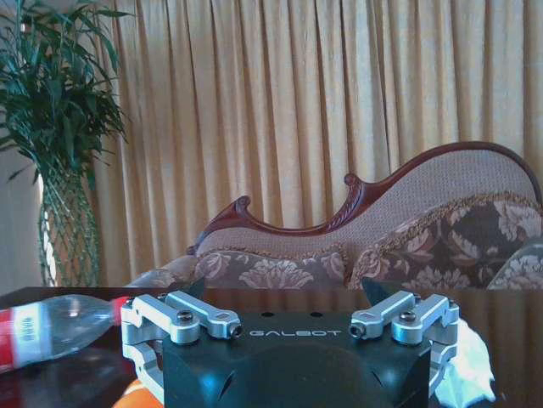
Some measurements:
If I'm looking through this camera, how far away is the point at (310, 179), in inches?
Somewhere near 85.5 in.

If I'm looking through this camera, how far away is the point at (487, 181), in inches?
Somewhere near 56.0 in.

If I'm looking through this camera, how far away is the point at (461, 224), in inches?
Somewhere near 49.5 in.

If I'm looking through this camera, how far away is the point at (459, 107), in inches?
Somewhere near 77.3 in.

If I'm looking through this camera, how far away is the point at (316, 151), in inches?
Somewhere near 84.3 in.

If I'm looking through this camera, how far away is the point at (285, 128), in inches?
Somewhere near 85.5 in.

